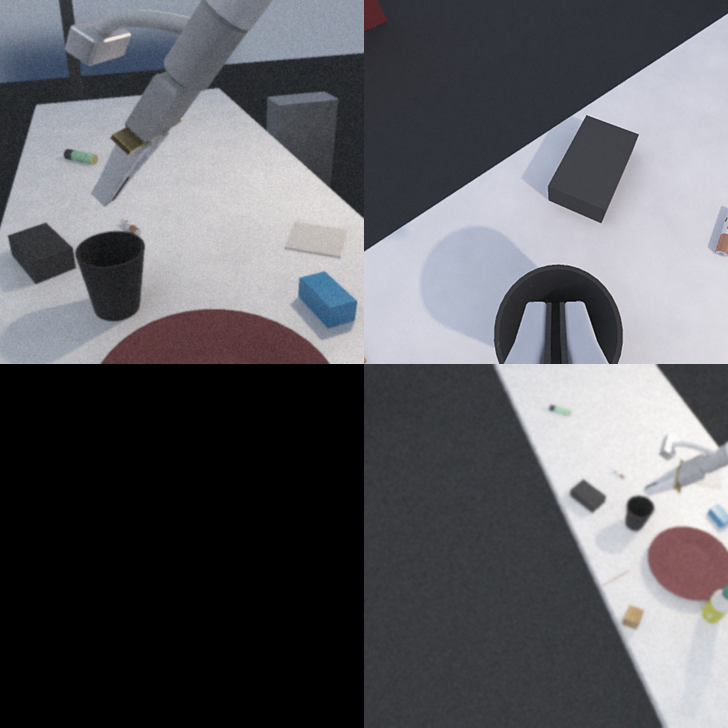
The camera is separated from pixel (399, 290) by 27 centimeters.
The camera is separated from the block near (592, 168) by 28 centimeters.
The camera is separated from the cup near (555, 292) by 24 centimeters.
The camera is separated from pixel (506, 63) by 132 centimeters.
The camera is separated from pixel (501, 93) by 124 centimeters.
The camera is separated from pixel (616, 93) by 36 centimeters.
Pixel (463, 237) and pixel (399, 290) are 7 centimeters apart.
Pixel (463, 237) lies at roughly 29 centimeters from the camera.
